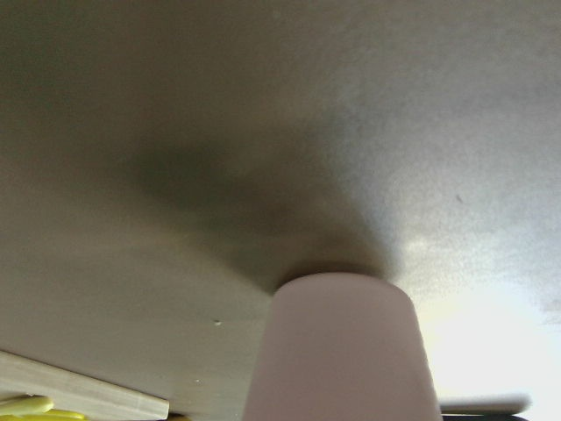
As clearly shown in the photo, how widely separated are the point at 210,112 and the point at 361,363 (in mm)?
77

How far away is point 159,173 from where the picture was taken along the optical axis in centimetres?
10.6

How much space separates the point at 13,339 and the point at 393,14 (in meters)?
0.265

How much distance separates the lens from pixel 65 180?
4.28 inches

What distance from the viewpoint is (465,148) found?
0.096 m

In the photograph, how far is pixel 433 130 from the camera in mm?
91

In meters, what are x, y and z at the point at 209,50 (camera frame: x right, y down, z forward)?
(-0.013, -0.030, 0.075)

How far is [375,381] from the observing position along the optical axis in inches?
4.22

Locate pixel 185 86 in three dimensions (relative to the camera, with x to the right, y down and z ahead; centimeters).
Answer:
(-2.0, -2.5, 8.2)

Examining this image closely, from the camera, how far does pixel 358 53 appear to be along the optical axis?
0.247ft

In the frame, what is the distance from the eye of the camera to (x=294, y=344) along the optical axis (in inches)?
4.78

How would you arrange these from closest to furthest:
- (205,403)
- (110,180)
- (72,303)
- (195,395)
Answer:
(110,180), (72,303), (195,395), (205,403)

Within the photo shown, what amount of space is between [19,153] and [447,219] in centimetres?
11.8

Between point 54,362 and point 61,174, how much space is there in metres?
0.229

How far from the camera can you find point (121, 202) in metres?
0.117

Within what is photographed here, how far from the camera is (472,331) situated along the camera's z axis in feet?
0.691

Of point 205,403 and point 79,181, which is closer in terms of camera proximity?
point 79,181

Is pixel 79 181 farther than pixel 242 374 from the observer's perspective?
No

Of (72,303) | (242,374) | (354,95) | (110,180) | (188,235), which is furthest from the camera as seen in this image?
(242,374)

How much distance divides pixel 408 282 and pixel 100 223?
0.378ft

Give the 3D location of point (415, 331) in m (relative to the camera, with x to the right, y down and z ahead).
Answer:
(0.044, 0.040, 0.132)

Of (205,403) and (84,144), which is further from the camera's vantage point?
(205,403)

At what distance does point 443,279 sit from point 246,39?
0.123m
